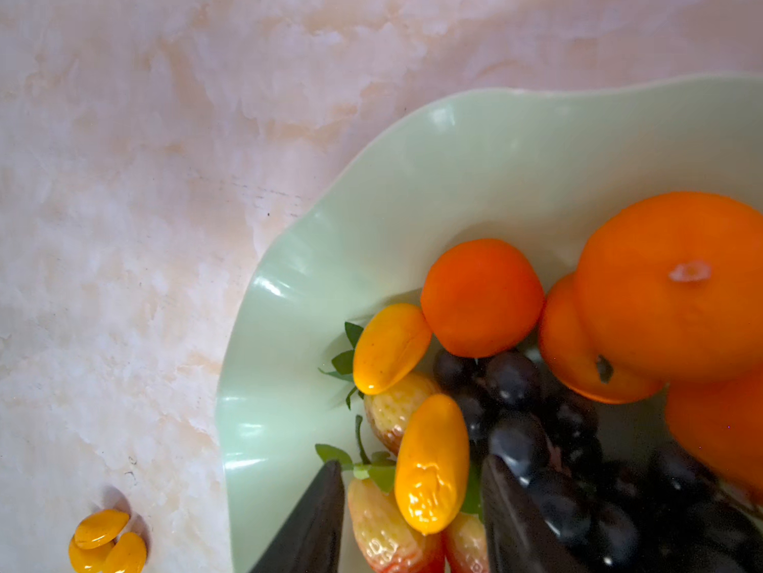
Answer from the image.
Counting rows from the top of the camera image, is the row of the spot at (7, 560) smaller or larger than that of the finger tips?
larger
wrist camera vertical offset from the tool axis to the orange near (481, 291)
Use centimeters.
3.5 cm up
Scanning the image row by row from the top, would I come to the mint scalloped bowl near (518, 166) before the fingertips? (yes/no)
yes
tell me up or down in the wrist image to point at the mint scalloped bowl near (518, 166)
up
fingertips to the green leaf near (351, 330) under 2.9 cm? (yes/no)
no
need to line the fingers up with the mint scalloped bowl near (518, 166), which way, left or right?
right
